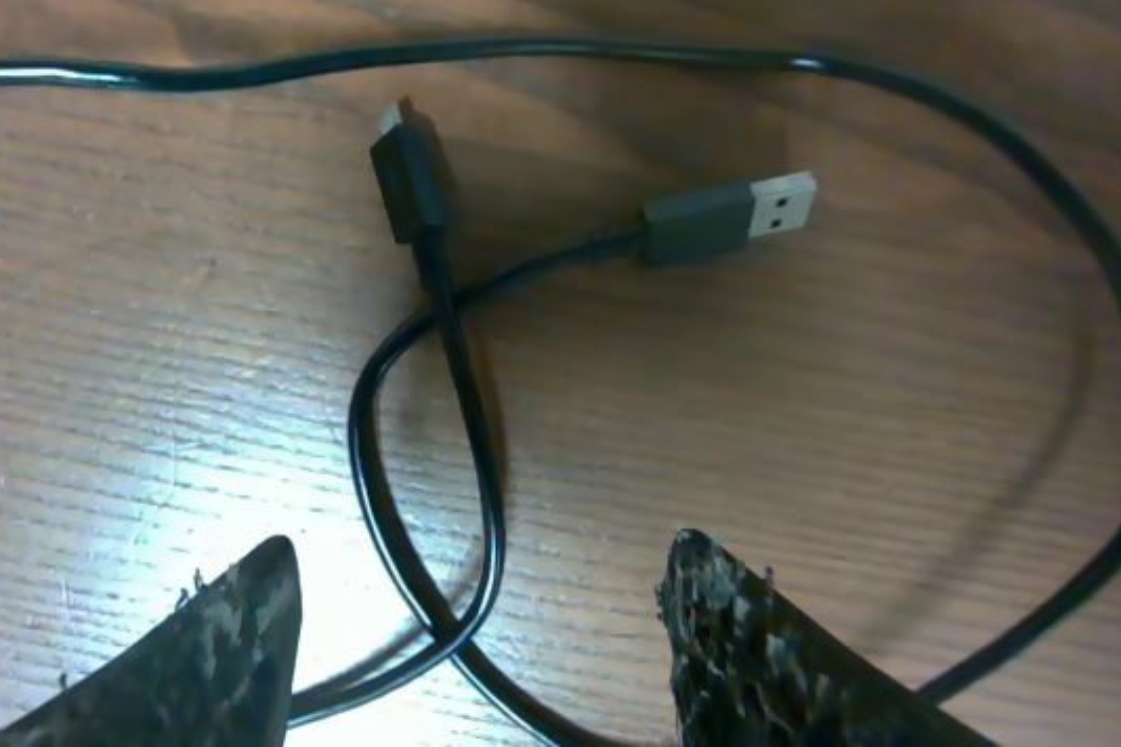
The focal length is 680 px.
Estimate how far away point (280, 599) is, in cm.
8.3
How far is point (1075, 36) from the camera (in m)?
0.148
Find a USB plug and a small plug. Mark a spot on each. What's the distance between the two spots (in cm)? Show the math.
USB plug: pixel (731, 212), depth ≈ 14.1 cm
Small plug: pixel (410, 171), depth ≈ 13.4 cm
Gap across the image ≈ 6.6 cm
Depth gap = 14.1 - 13.4 = 0.7 cm
Straight-line distance = √(gap across the image² + depth gap²) = √(6.6² + 0.7²) = 6.6 cm
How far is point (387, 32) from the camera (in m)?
0.143
